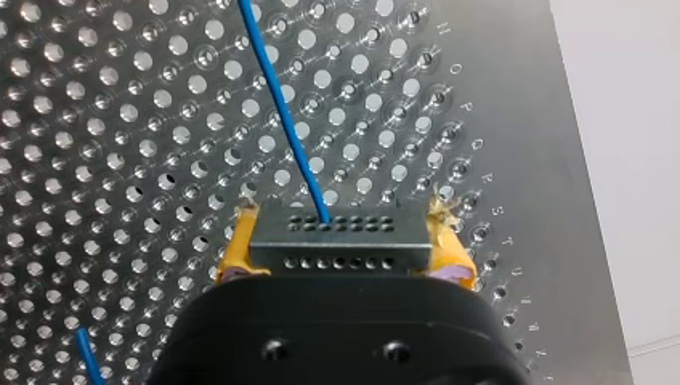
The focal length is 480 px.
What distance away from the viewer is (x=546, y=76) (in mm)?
238

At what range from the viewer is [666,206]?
95.7 cm

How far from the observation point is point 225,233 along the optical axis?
274mm

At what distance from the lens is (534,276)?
278 mm

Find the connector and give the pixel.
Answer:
(337, 236)

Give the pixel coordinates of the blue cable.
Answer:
[281, 105]

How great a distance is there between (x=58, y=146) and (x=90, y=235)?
0.173ft

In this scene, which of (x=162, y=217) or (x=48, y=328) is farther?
(x=48, y=328)

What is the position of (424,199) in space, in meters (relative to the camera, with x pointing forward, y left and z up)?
(0.263, -0.047, -0.001)

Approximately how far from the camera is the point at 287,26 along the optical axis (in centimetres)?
23.4

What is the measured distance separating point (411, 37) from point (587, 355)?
0.720 ft

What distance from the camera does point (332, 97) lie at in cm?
24.5

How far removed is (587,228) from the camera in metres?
0.27

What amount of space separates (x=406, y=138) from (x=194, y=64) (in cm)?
11.4

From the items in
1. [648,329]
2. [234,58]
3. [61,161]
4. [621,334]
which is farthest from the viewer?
[648,329]

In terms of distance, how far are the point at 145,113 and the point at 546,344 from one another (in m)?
0.27

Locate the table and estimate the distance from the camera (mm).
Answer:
(113, 113), 252 mm

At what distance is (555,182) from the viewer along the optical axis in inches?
10.14

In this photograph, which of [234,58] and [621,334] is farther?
[621,334]

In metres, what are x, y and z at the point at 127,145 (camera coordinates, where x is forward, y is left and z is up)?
(0.258, 0.113, 0.028)
